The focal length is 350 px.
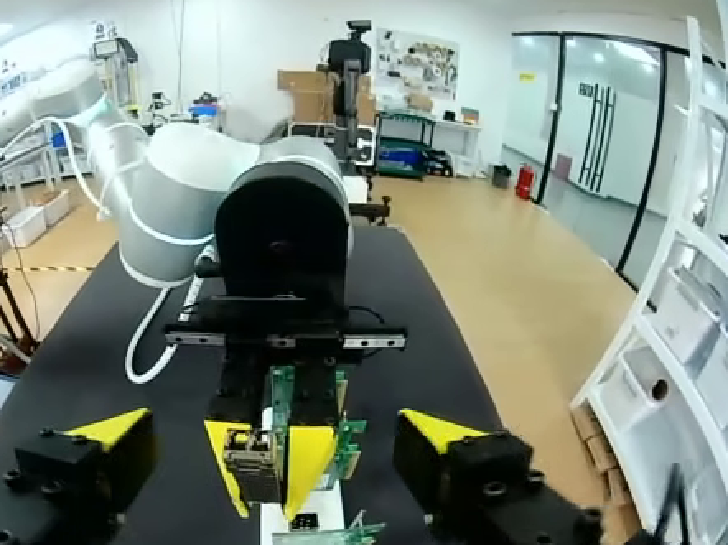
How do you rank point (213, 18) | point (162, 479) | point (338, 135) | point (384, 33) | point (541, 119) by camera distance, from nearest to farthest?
point (162, 479) → point (338, 135) → point (213, 18) → point (384, 33) → point (541, 119)

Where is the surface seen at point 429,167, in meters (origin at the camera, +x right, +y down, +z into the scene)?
(0.859, -1.320, 4.236)

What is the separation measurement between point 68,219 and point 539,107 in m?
5.573

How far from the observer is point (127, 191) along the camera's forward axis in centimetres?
31.3

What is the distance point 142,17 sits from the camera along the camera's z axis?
2.679 metres

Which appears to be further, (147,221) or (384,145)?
(384,145)

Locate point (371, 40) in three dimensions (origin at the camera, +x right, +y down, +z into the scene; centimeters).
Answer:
(25.2, -284.4, 361.4)

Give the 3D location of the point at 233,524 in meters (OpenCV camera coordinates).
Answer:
(-0.111, 0.240, 0.249)

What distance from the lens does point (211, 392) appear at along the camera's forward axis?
0.379 m

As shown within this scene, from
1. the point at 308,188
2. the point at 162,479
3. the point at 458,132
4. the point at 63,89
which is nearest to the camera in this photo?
the point at 308,188

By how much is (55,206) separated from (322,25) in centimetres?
350.2

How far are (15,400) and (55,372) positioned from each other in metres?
0.079

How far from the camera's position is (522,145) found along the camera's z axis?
14.485 feet

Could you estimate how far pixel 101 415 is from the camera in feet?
0.998

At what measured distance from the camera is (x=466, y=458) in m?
0.069

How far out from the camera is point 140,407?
333mm

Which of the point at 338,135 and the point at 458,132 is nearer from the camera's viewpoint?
the point at 338,135

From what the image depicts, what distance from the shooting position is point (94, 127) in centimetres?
35.9

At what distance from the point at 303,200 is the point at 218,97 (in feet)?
13.901

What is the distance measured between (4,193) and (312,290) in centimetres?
562.8

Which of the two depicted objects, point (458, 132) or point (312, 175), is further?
point (458, 132)

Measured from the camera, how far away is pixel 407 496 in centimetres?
30.9

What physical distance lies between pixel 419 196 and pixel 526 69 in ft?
9.025
